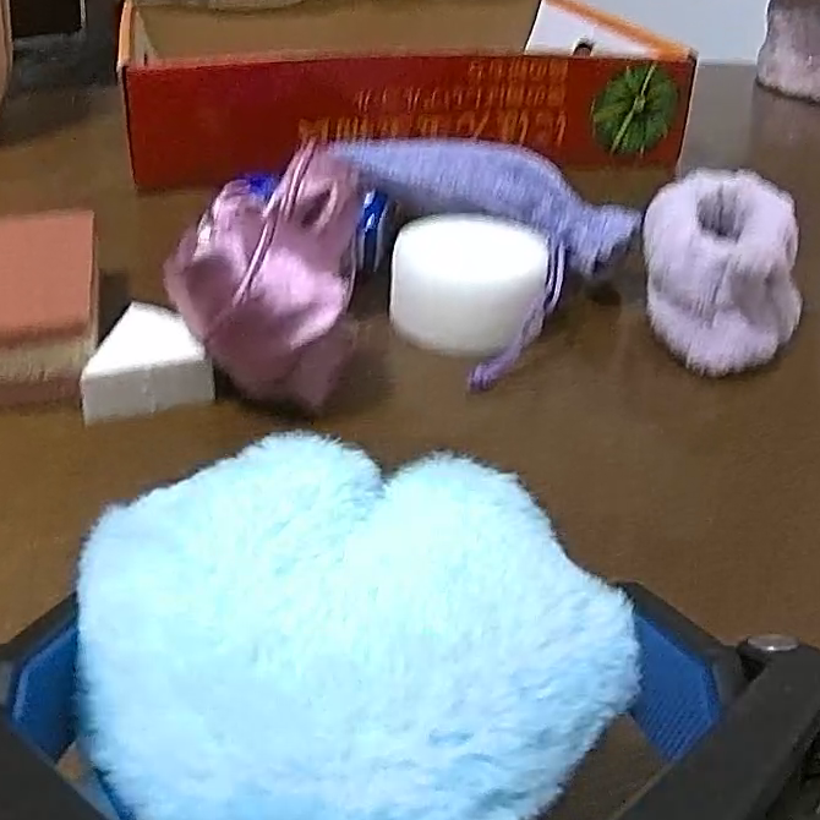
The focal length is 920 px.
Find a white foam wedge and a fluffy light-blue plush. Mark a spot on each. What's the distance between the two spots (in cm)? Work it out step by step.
White foam wedge: at (146, 364), depth: about 28.8 cm
Fluffy light-blue plush: at (349, 645), depth: about 10.9 cm
Gap across the image: about 7.8 cm
Depth gap = 28.8 - 10.9 = 17.9 cm
Total distance = sqrt(gap across the image^2 + depth gap^2) = sqrt(7.8^2 + 17.9^2) = 19.5 cm
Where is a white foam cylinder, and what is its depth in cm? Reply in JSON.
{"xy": [468, 280], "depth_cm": 32.4}
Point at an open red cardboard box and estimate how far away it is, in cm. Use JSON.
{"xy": [408, 115], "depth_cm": 47.6}
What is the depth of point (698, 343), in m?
0.324
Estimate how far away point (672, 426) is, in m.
0.299
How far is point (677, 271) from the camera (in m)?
0.320
